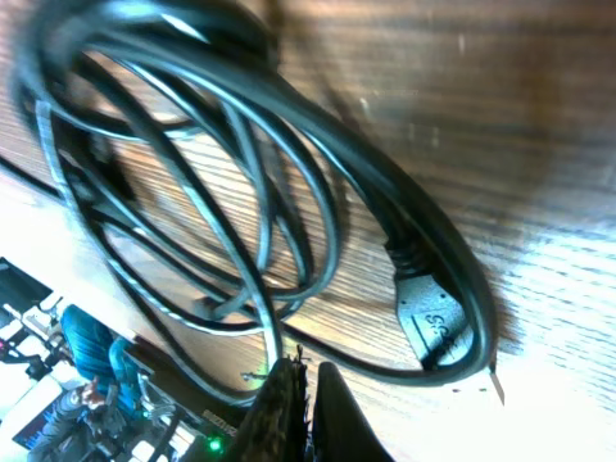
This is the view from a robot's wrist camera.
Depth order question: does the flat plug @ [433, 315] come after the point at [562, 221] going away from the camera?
Yep

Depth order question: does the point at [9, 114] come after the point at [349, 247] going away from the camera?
Yep

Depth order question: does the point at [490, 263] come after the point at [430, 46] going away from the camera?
Yep

